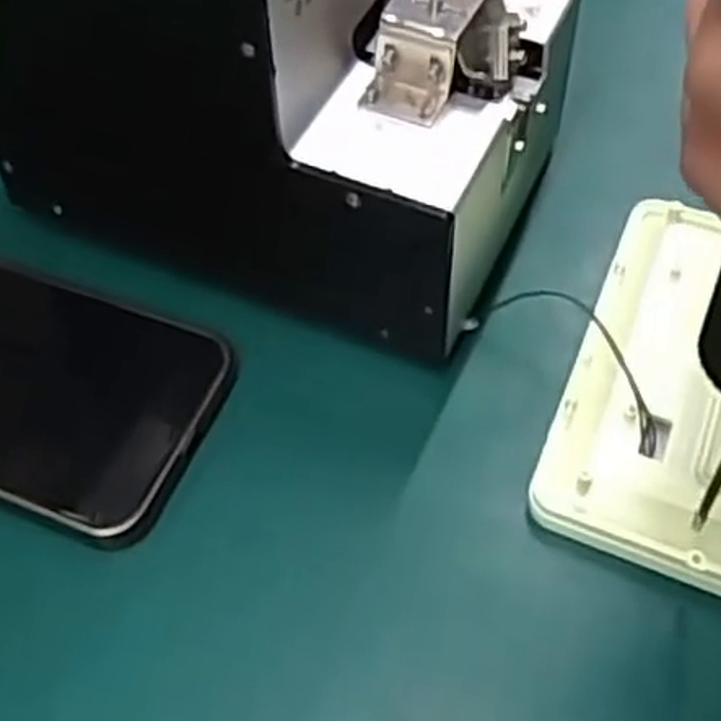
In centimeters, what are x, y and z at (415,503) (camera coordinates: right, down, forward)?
(1.7, 4.2, 32.1)

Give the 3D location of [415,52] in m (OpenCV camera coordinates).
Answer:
(0.017, -0.095, 0.307)

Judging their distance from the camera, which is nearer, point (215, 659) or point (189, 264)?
point (215, 659)

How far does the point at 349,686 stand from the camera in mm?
299

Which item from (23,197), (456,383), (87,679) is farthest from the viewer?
(23,197)

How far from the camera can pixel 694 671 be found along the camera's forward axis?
0.979 ft

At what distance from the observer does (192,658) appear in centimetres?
30.0

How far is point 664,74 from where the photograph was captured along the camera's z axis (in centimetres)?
43.4

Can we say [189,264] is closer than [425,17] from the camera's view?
No

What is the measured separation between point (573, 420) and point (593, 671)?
0.072 m

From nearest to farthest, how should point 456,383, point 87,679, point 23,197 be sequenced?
point 87,679 → point 456,383 → point 23,197

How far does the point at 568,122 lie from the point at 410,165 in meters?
0.131

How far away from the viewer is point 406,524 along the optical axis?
1.045ft

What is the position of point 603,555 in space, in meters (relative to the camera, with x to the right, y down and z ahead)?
(0.071, 0.056, 0.315)

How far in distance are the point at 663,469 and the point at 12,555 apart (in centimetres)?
19.5

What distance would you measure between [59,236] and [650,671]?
0.252m

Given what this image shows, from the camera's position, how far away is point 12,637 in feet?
0.996

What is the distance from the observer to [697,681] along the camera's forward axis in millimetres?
297

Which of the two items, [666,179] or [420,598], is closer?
[420,598]

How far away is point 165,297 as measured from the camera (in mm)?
368

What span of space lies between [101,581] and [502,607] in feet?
0.383

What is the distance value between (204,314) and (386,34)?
11.9 cm

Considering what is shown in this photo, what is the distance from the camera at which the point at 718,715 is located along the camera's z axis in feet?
0.962
